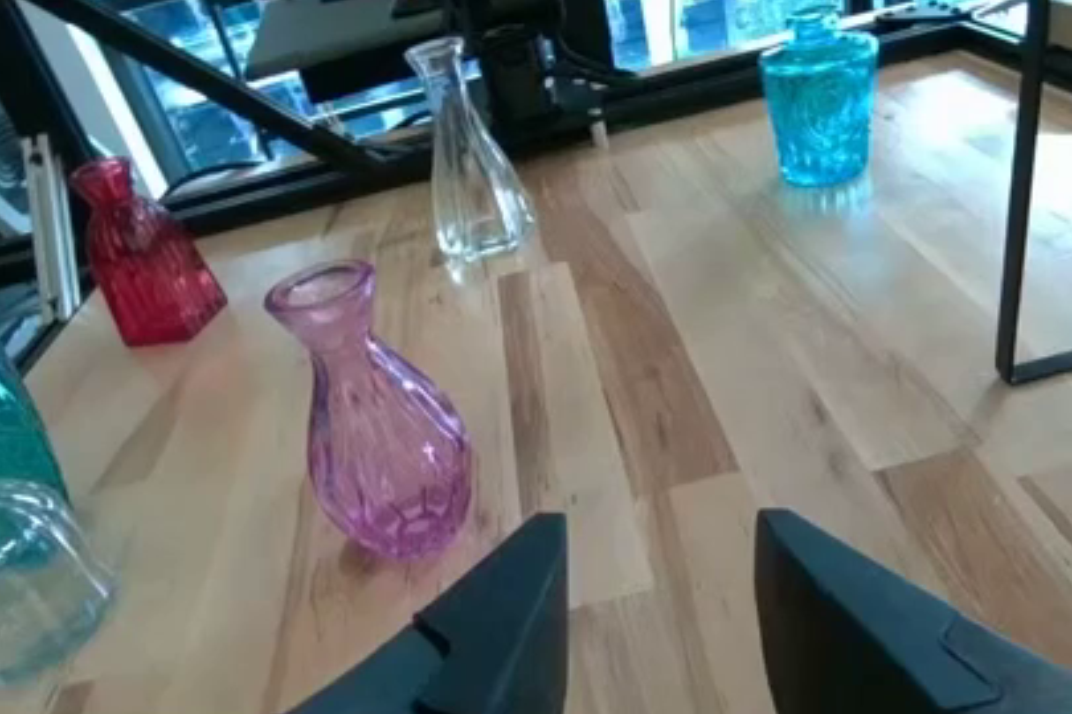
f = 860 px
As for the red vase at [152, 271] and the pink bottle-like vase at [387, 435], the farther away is the red vase.
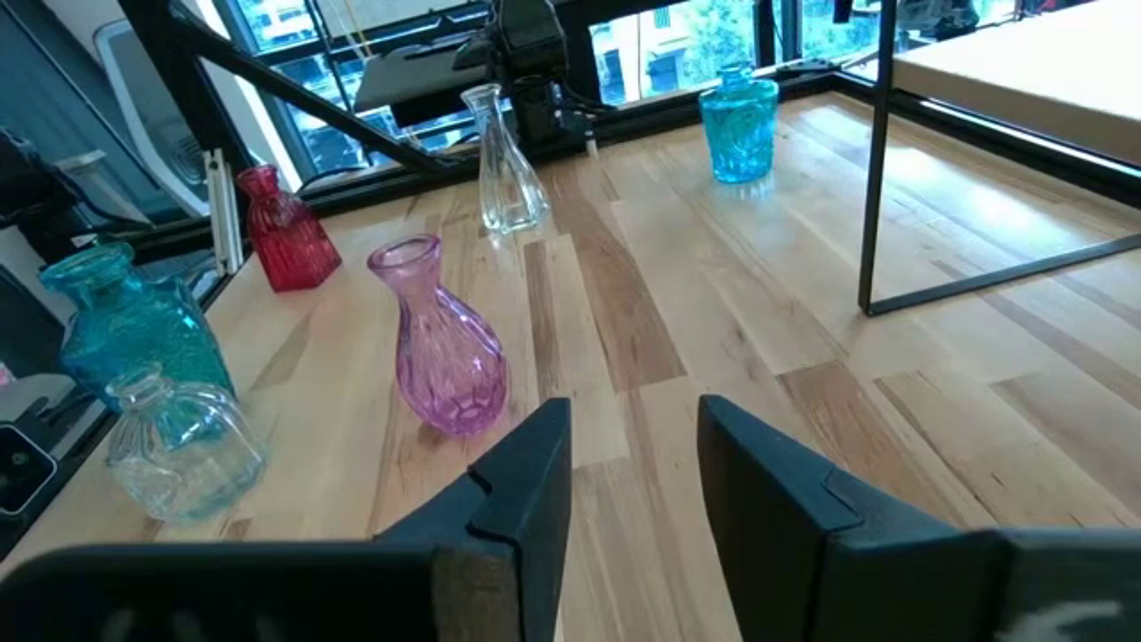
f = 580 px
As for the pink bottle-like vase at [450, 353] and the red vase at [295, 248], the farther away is the red vase.
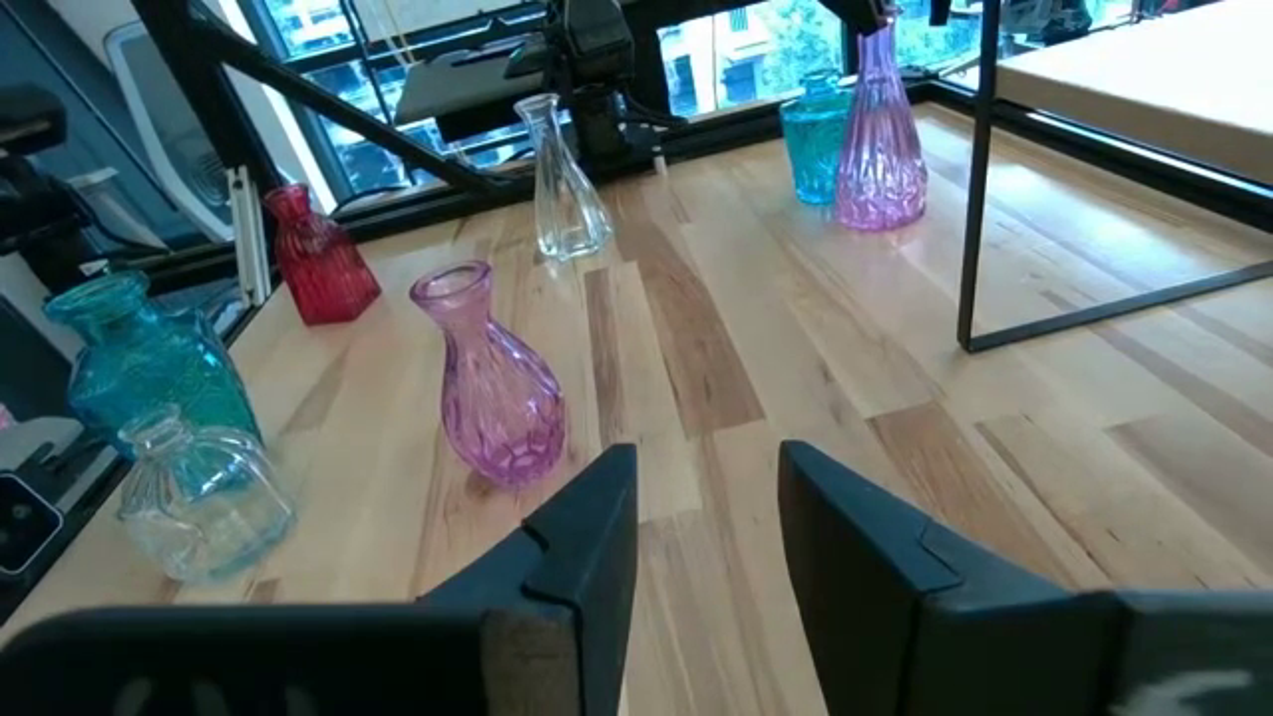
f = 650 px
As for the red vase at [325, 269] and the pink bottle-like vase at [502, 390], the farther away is the red vase.
